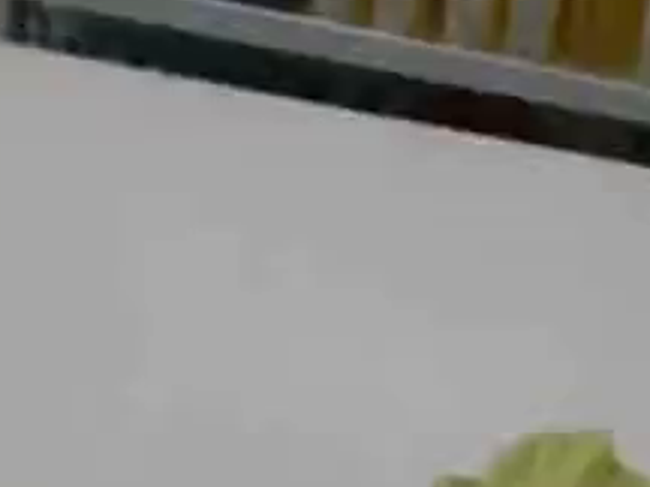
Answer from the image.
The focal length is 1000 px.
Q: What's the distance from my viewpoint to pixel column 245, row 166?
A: 0.519 m
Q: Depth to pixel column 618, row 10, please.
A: 1.080 m
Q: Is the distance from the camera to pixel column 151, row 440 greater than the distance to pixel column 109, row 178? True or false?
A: false
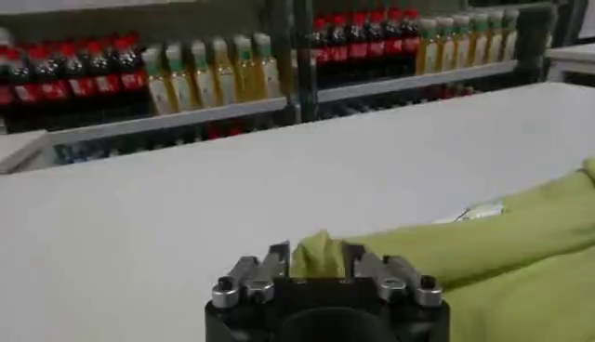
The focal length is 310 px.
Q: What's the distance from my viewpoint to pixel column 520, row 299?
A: 0.211 m
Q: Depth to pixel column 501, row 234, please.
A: 0.252 m
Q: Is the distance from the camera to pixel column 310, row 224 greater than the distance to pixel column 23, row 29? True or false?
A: false
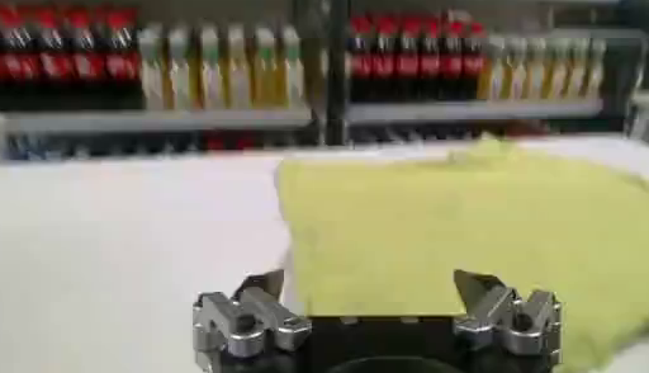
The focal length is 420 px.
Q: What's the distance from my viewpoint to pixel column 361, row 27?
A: 1.031 m
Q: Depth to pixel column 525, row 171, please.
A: 0.545 m
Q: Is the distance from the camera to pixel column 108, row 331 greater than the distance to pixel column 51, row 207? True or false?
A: false
